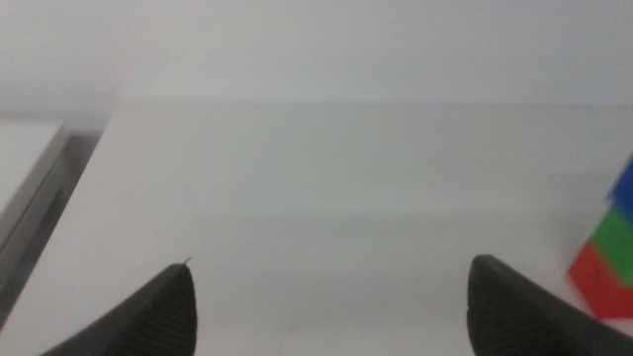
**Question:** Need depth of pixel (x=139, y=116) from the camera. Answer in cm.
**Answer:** 61.7

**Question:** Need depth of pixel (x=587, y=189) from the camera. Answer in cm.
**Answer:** 54.7

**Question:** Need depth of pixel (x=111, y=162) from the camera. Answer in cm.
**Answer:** 53.5

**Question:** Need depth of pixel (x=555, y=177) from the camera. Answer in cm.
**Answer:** 56.3

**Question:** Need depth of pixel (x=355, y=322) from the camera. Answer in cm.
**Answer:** 38.3

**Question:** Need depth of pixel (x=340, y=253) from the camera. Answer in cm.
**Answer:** 44.4

